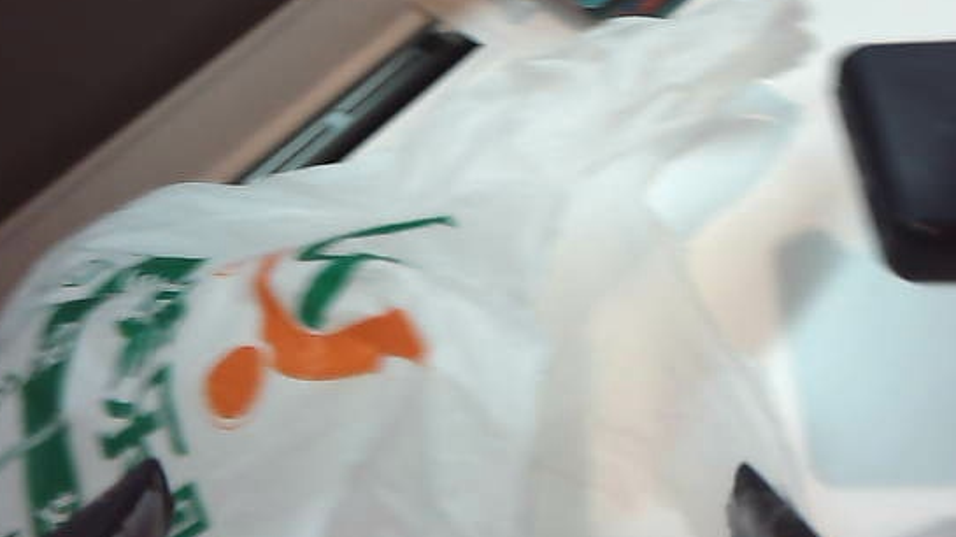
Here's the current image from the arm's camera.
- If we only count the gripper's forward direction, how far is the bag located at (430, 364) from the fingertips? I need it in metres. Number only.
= 0.036
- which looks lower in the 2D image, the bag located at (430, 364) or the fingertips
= the fingertips
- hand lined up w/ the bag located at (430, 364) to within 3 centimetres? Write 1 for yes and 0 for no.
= 1
